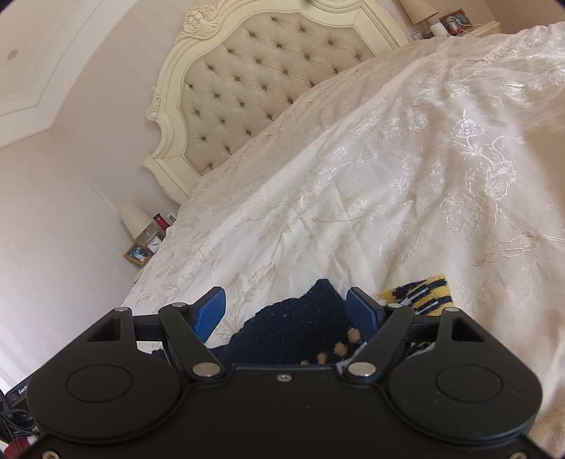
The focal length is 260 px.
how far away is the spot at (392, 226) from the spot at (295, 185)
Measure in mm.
317 millimetres
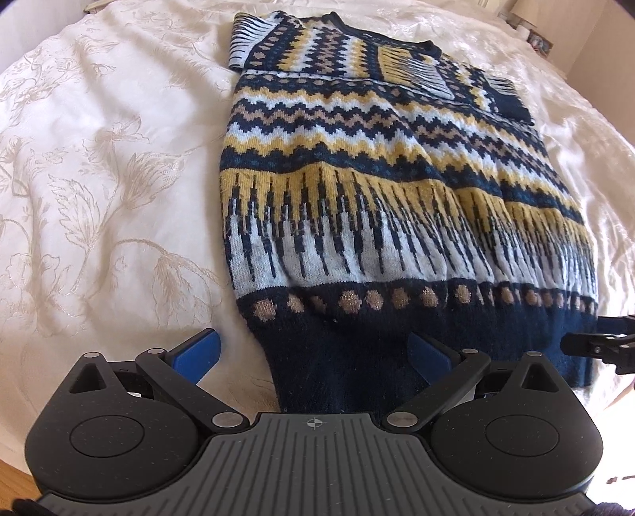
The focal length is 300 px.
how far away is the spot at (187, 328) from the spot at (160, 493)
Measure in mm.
109 millimetres
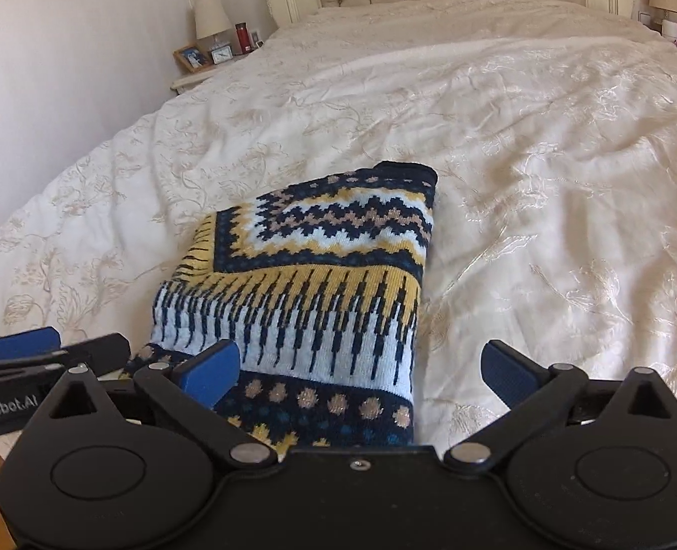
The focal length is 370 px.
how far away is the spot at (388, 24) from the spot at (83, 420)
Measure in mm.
1442 millimetres
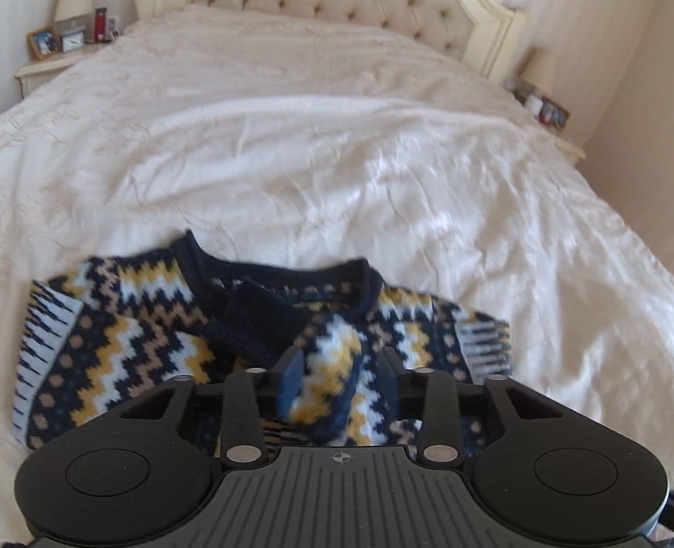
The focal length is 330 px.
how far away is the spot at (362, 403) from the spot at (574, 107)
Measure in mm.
2271 millimetres
